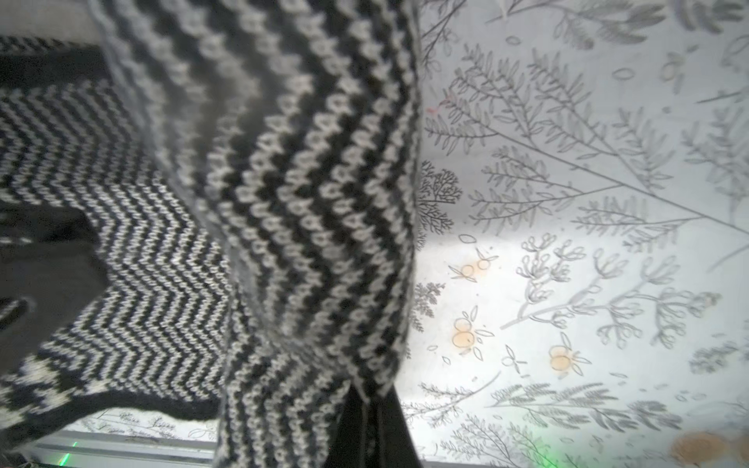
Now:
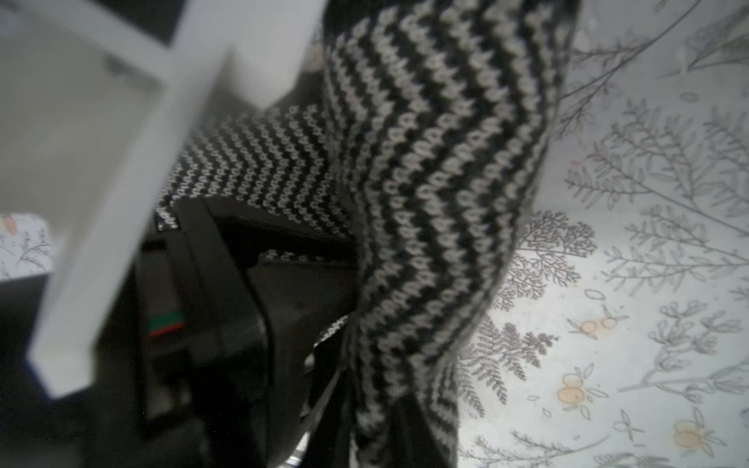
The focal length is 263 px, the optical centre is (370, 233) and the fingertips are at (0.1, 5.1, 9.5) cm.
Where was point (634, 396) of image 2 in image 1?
[514, 330]
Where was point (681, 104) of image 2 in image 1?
[508, 47]
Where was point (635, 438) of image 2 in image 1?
[521, 370]
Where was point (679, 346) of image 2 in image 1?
[541, 278]
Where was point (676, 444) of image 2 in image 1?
[552, 369]
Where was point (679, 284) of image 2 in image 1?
[532, 220]
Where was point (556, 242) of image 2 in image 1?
[426, 191]
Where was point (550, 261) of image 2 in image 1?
[425, 211]
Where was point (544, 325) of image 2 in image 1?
[430, 274]
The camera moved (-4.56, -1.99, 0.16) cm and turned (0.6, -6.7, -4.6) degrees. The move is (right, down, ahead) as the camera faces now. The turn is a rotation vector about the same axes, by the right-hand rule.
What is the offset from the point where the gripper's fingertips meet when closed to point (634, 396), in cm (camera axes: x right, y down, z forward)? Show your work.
In image 1: (514, 330)
Lens distortion: small
With the camera's turn undone = (514, 330) rotated by (-0.6, 6.7, 4.6) degrees = (548, 354)
Parallax in x = 548 − 634 = -86 px
Pixels from centre = 548 − 370 = 178 px
Depth = (focal length × move right − pixels from centre × move ahead) / parallax = (263 × (-4.56) − 178 × 0.16) / (-86) = (-1199.28 − 28.48) / (-86) = -1227.76 / (-86) = 14.3 cm
Right of the camera ≈ 14.4 cm
Down from the camera ≈ 8.3 cm
Offset = (right, down, depth) − fingertips = (14.4, 8.3, 14.3) − (0.1, 5.1, 9.5) = (14.3, 3.2, 4.8) cm
Between the fingers? no
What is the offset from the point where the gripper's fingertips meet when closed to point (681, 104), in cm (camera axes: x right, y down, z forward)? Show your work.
In image 1: (508, 47)
Lens distortion: small
With the camera's turn undone = (508, 47) rotated by (-0.6, 6.7, 4.6) degrees = (565, 51)
Parallax in x = 565 − 681 = -116 px
Pixels from centre = 565 − 370 = 195 px
Depth = (focal length × move right − pixels from centre × move ahead) / parallax = (263 × (-4.56) − 195 × 0.16) / (-116) = (-1199.28 − 31.2) / (-116) = -1230.48 / (-116) = 10.6 cm
Right of the camera ≈ 12.6 cm
Down from the camera ≈ -4.9 cm
Offset = (right, down, depth) − fingertips = (12.6, -4.9, 10.6) − (0.1, 5.1, 9.5) = (12.5, -10.0, 1.1) cm
Between the fingers? no
